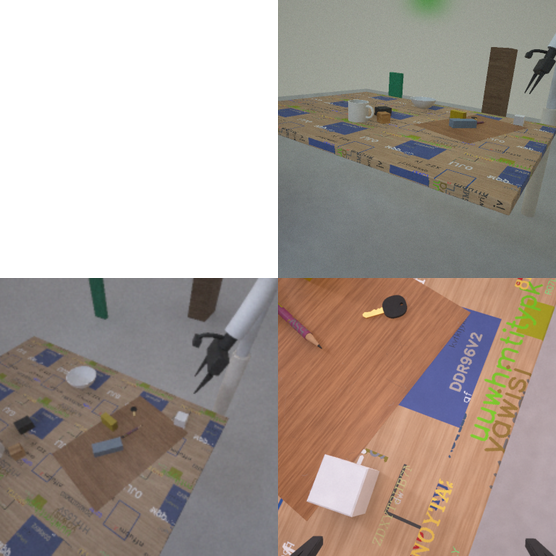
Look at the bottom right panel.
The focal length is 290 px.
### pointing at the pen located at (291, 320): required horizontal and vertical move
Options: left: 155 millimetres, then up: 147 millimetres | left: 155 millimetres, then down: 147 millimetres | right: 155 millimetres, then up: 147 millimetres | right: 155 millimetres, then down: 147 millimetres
left: 155 millimetres, then up: 147 millimetres

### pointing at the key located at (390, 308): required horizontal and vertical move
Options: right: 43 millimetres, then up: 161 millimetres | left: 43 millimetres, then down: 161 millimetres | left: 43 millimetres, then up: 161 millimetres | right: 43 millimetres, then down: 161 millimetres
left: 43 millimetres, then up: 161 millimetres

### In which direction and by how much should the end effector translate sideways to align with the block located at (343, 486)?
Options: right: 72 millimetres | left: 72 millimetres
left: 72 millimetres

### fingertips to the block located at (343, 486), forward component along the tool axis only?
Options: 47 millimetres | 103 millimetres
103 millimetres

